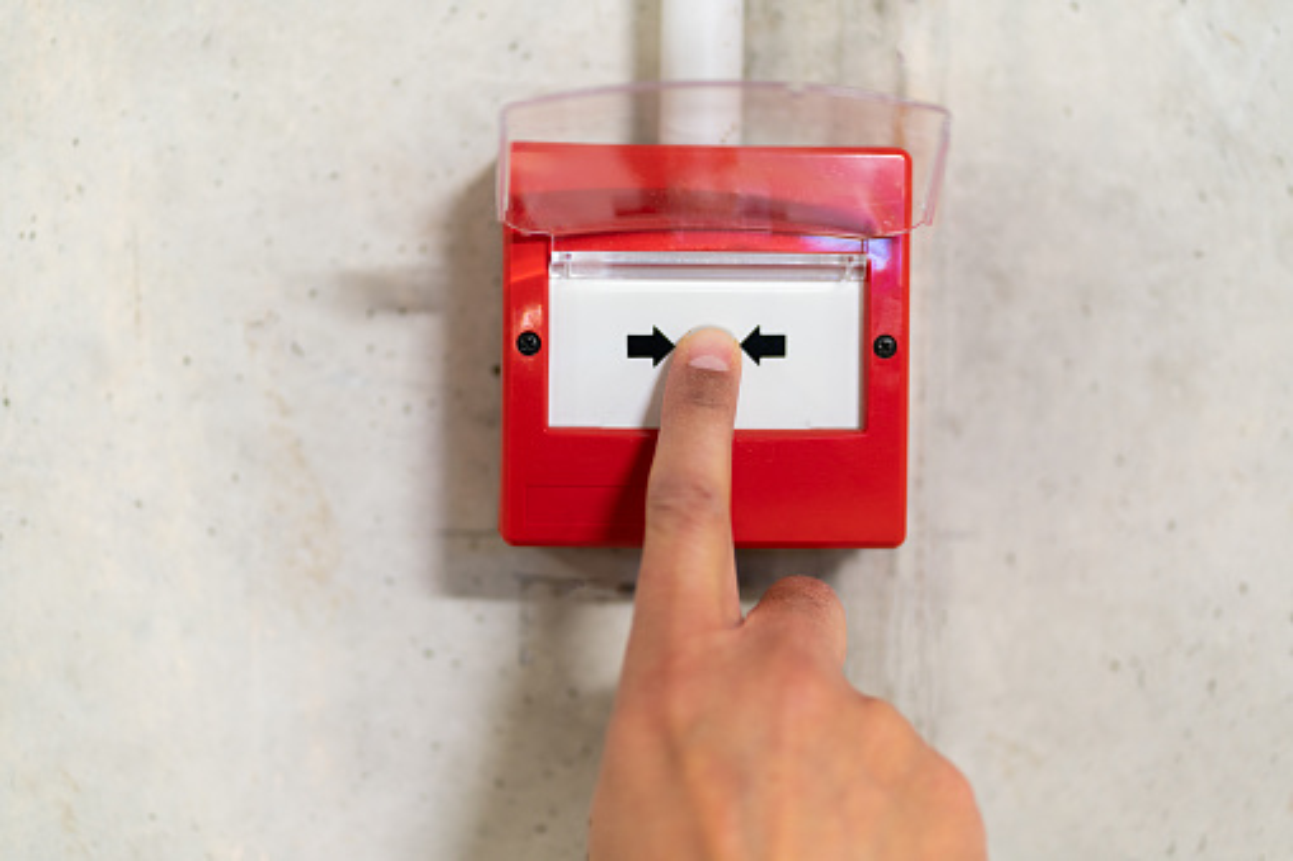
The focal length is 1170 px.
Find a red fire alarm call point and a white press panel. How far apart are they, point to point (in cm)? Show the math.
Red fire alarm call point: at (727, 262), depth: about 25.4 cm
White press panel: at (694, 300), depth: about 25.5 cm
Difference in the image plane: about 1.1 cm
Depth difference = 25.5 - 25.4 = 0.1 cm
Total distance = sqrt(difference in the image plane^2 + depth difference^2) = sqrt(1.1^2 + 0.1^2) = 1.1 cm
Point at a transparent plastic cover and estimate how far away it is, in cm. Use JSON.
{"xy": [722, 158], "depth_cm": 24.3}
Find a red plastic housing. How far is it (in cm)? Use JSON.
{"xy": [699, 219], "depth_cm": 25.1}
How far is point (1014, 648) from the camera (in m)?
0.279
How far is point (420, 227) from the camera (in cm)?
27.9
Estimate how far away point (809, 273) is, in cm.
25.5
